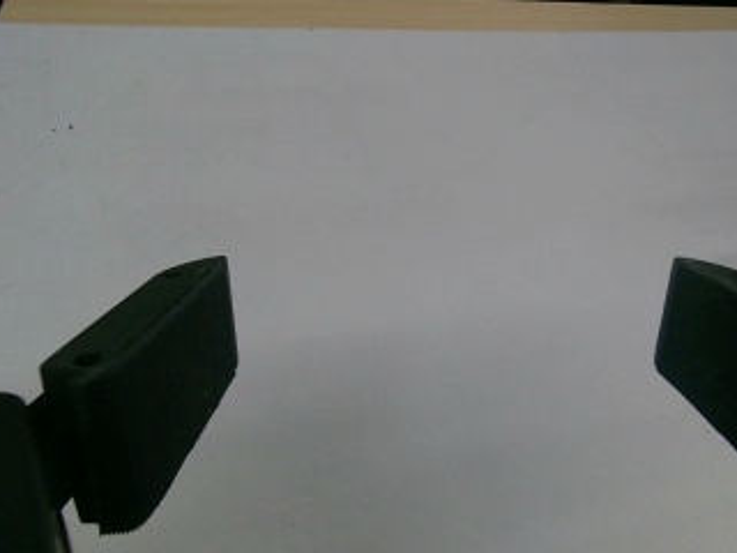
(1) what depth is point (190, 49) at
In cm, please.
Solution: 31.4 cm
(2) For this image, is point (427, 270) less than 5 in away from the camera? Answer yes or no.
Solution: No
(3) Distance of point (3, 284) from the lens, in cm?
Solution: 20.7 cm
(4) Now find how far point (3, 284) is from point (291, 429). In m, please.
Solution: 0.128 m
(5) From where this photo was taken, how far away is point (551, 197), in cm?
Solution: 26.8 cm
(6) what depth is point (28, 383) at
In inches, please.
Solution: 7.2 in
